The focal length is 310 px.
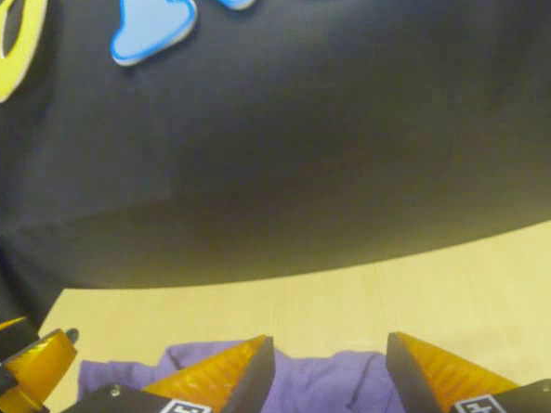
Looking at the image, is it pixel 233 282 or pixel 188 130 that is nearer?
pixel 188 130

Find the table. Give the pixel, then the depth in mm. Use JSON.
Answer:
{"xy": [523, 311], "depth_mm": 235}

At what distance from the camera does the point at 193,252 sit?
0.410 metres

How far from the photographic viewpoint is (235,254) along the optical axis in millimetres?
404

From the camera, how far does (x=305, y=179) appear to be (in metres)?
0.317

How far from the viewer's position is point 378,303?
1.092 feet

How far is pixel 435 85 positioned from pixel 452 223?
208mm

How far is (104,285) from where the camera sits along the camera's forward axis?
0.505 m

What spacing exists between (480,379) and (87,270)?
60.3 cm

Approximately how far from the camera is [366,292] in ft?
1.161

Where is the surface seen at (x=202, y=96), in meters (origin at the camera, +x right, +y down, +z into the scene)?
(-0.076, -0.121, 0.268)

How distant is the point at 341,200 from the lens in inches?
12.97

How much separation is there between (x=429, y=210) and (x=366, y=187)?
9.4 centimetres

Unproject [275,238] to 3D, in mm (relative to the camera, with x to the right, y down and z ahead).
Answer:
(-1, 45, 376)

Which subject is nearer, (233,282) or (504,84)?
(504,84)

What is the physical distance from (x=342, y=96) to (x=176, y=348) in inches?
14.72

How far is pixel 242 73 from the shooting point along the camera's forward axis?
0.251m
